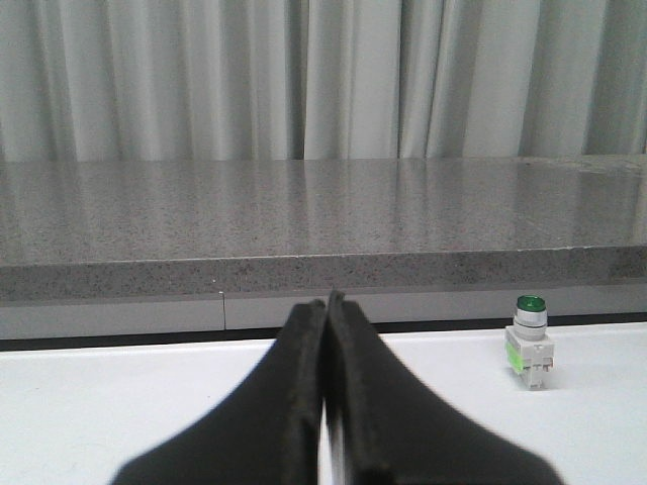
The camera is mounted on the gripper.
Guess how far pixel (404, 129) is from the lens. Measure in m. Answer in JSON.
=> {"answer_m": 1.151}
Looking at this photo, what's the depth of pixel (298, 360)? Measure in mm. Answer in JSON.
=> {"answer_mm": 90}
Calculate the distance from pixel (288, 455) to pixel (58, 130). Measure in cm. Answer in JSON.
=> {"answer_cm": 122.0}
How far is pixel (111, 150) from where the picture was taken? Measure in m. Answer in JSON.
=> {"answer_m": 1.121}
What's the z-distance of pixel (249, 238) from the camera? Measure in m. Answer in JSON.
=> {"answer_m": 0.573}
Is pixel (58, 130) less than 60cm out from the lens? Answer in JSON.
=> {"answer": false}
